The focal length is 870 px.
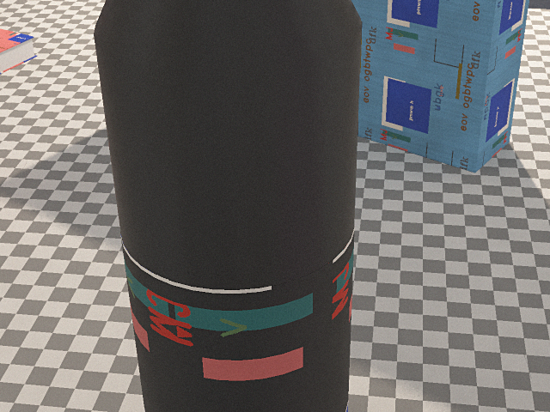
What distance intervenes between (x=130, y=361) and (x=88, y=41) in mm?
507

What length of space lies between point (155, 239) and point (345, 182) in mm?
67

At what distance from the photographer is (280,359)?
311 millimetres

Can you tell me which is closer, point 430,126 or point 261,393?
point 261,393

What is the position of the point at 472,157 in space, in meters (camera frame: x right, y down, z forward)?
(0.149, -0.037, 0.657)

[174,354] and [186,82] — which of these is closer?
[186,82]

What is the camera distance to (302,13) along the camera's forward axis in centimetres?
25.6

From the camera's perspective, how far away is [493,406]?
455mm

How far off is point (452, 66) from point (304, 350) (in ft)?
1.223

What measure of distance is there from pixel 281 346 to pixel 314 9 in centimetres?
12.0

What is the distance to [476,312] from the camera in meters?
0.521

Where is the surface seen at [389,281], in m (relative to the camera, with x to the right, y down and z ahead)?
(0.073, 0.048, 0.549)

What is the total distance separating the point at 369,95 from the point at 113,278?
26.1 centimetres

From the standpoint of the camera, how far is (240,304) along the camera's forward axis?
0.965 feet

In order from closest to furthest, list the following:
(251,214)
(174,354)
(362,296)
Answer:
(251,214) < (174,354) < (362,296)

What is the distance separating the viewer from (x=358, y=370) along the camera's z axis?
48.0cm

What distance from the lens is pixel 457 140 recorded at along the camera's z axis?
2.158ft

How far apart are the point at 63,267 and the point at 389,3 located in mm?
303

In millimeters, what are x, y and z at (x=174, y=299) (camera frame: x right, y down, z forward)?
(-35, 33, 300)

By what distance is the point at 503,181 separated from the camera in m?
0.651

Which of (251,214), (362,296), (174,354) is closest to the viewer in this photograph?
(251,214)

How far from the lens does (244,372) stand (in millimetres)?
311

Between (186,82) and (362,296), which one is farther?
(362,296)
